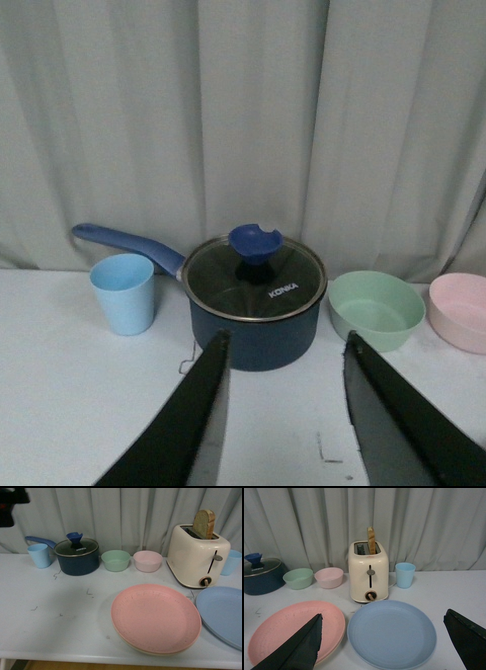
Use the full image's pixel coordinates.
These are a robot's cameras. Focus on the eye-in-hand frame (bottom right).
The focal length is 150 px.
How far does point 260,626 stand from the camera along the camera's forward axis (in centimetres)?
39.4

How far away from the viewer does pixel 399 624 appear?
426 mm

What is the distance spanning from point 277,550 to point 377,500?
46.3 cm

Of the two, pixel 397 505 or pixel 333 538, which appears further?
pixel 333 538

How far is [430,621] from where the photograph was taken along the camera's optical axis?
0.40m

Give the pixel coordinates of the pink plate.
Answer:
(293, 630)

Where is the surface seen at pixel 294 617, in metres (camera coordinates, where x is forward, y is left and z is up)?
(0.454, 0.214, -0.110)

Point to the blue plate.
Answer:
(392, 633)

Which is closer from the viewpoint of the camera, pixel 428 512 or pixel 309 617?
pixel 309 617

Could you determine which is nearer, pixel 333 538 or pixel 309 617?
pixel 309 617

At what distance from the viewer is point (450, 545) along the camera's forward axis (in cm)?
63.0

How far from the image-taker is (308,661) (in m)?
0.08

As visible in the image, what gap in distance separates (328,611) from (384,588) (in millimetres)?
197

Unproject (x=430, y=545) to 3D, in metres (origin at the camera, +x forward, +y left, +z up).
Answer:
(0.624, -0.271, 0.145)

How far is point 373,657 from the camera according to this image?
1.131 ft

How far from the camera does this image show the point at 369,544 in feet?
1.65

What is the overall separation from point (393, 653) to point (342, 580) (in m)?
0.39

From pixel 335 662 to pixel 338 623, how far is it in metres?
0.10

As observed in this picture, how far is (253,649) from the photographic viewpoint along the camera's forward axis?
34.4cm
